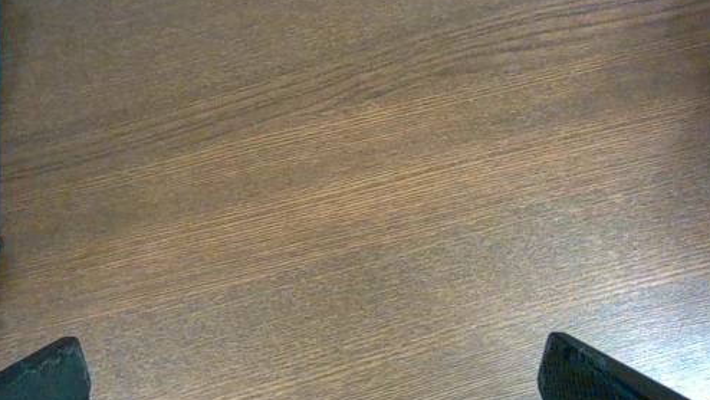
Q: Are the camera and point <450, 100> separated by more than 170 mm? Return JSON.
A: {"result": true}
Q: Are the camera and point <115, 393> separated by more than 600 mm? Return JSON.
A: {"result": false}
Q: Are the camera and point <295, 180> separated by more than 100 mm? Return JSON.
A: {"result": true}
